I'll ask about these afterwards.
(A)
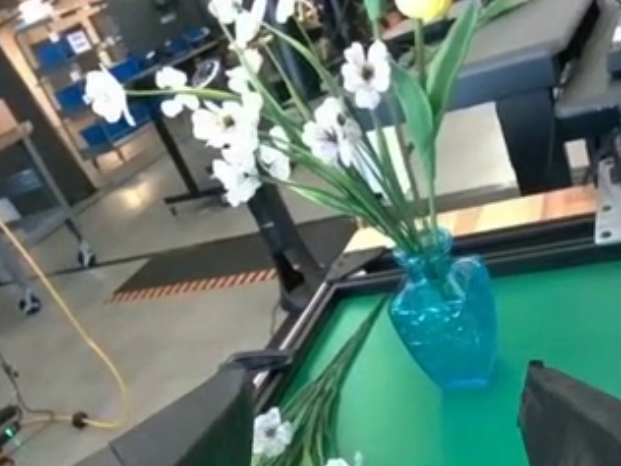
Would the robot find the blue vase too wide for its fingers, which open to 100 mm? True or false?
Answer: false
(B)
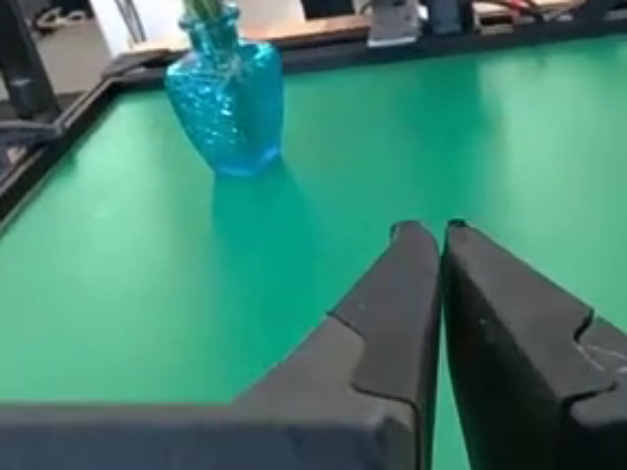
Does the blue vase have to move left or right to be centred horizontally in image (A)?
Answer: left
